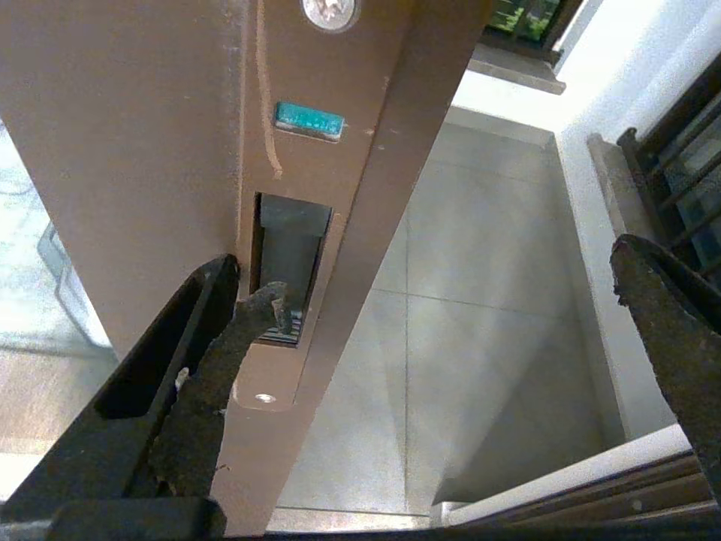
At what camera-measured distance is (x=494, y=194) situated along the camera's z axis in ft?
5.098

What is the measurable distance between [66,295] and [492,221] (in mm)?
1150

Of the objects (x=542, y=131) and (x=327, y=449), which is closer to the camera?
(x=327, y=449)

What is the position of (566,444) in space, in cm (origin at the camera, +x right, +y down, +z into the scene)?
(54.7, 46.1, 123.0)

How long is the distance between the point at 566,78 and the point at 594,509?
4.943 feet

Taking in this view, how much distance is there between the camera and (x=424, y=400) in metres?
1.241

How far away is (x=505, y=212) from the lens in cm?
152.6

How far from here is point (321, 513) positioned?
1.083 meters

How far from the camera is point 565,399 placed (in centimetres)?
128.3

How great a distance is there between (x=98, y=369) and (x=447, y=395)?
0.814 meters

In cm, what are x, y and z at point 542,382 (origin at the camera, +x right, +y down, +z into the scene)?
(50.6, 31.2, 129.9)

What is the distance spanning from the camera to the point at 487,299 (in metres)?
1.377

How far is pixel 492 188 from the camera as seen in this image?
1.564 metres

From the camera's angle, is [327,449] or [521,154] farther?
[521,154]

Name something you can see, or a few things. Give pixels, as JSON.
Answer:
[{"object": "slim black recessed handle", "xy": [289, 255]}]

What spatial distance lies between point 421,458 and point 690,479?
856 millimetres

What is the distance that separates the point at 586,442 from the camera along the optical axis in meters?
1.244

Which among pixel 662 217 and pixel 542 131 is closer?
pixel 662 217
